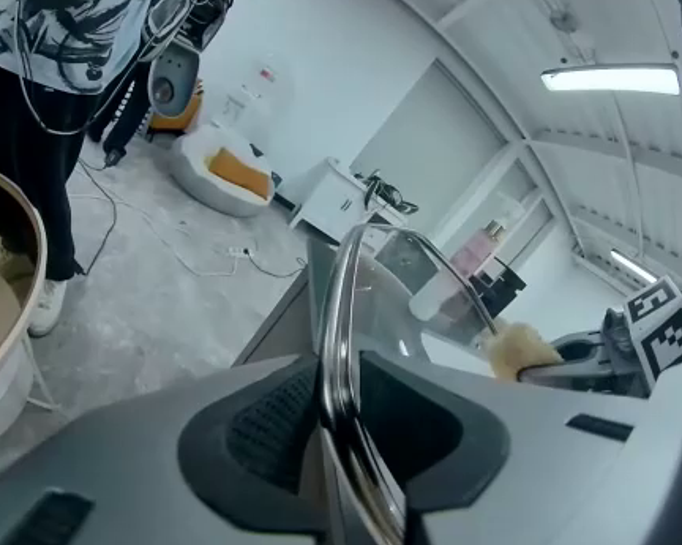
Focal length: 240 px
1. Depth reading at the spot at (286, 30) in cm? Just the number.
167
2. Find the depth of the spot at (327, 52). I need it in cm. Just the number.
186
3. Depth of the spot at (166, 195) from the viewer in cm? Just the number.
136
